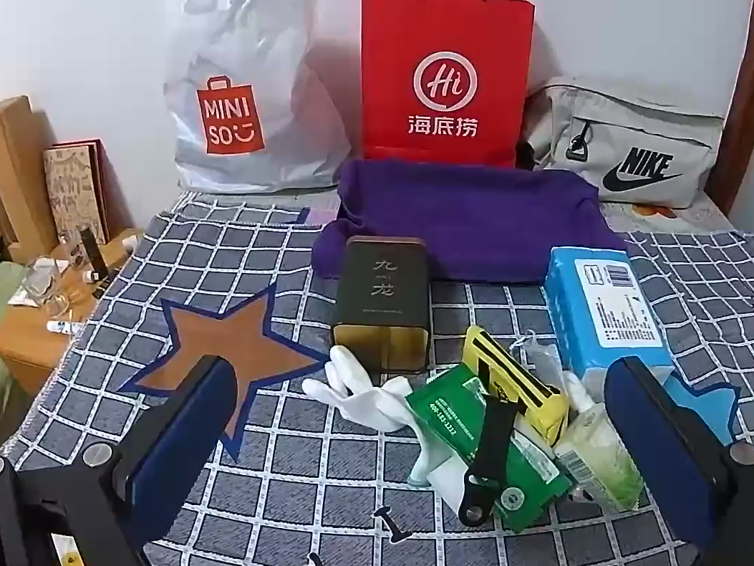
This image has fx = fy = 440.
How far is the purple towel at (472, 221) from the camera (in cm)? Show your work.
Physical size: about 34.1 cm
Opposite edges: (338, 217), (607, 226)
Size in the image = sqrt((607 - 338)^2 + (226 - 217)^2) = 269 px
Distance = focal length * physical size / size in the image = 440 * 34.1 / 269 = 55.8 cm
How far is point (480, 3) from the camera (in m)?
0.511
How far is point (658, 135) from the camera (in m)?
0.602
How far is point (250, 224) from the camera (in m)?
0.535
